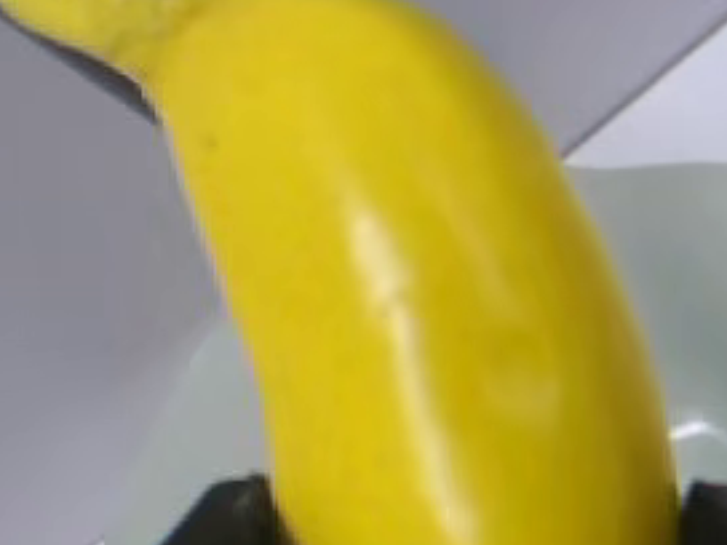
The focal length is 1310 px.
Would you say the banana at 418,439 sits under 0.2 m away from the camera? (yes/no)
yes
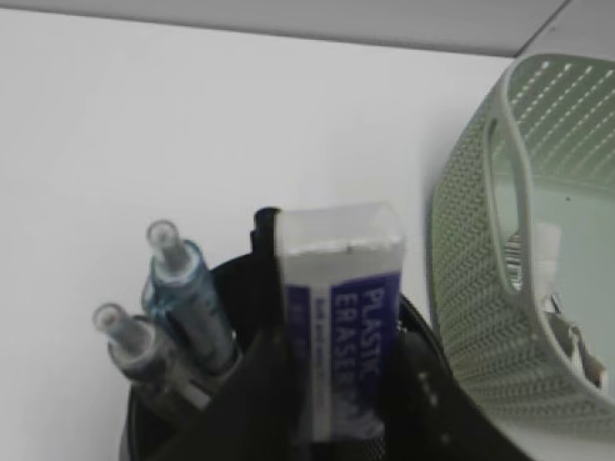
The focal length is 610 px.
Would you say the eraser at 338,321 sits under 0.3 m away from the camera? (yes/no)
yes
